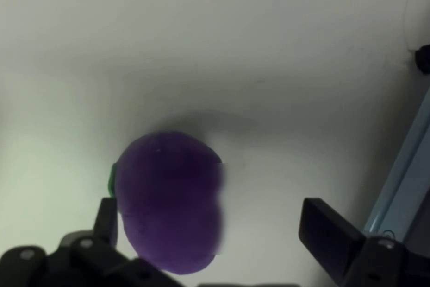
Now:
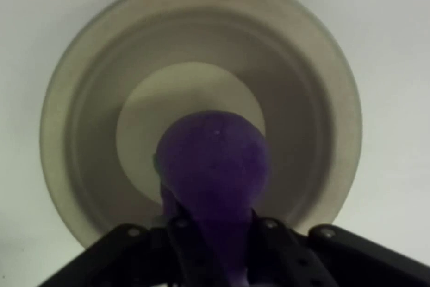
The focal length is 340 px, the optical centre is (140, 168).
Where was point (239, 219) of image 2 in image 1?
on the gripper
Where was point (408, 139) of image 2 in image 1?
[22, 202]
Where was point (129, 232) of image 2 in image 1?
on the gripper
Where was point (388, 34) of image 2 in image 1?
[16, 120]
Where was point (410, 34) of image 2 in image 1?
[32, 126]
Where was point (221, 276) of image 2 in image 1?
on the gripper
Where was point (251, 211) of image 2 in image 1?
on the gripper
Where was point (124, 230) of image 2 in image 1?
on the gripper
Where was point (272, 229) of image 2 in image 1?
on the gripper
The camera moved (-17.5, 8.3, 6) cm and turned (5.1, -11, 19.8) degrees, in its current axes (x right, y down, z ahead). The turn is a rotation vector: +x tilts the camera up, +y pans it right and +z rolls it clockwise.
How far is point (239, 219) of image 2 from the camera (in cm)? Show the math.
Match in image 1: it moves with the camera, so can't triangulate
Estimated depth ≈ 13.5 cm
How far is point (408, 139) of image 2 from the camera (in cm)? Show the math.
Match in image 1: (22, 202)
Lens distortion: small
Corrected for the turn = (22, 202) rotated by (-5.1, 11, -19.8) degrees = (112, 257)
Shift in x = 112 − 408 = -296 px
Pixels from centre = 112 − 140 = -28 px
Depth = (focal length × move right − pixels from centre × move ahead) / shift = (340 × (-17.5) − (-28) × 6) / (-296) = (-5950 − (-168)) / (-296) = -5782 / (-296) = 19.5 cm
